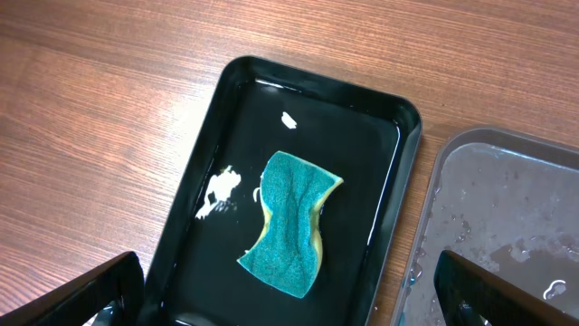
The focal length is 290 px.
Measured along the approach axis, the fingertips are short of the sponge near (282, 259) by 12 centimetres.
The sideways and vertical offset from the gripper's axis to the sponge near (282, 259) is 1 centimetre to the left and 11 centimetres down.
